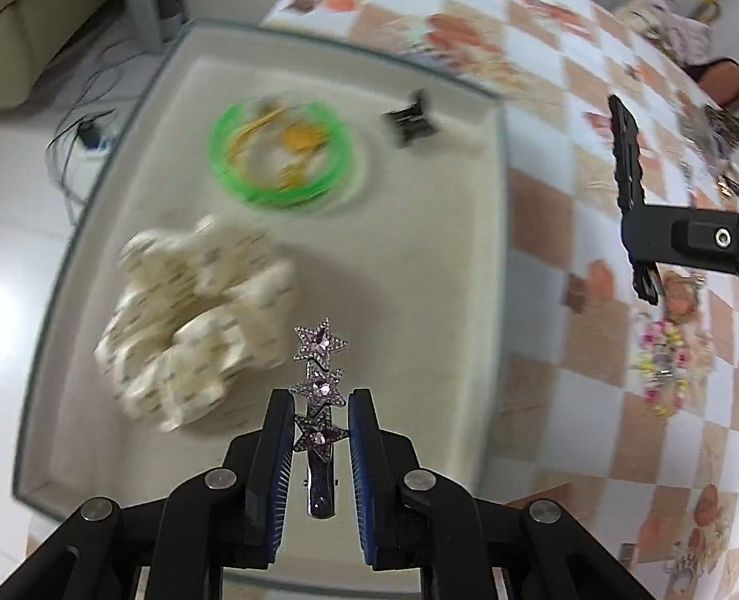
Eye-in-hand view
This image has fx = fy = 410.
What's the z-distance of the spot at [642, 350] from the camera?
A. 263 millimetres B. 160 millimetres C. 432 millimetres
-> A
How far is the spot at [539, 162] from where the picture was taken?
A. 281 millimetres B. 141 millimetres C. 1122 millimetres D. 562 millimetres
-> A
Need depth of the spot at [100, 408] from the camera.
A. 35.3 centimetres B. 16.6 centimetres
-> B
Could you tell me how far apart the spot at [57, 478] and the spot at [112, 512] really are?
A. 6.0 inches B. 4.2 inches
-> A
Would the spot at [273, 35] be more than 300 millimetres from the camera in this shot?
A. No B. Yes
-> A
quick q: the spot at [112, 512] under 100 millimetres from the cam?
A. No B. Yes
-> B
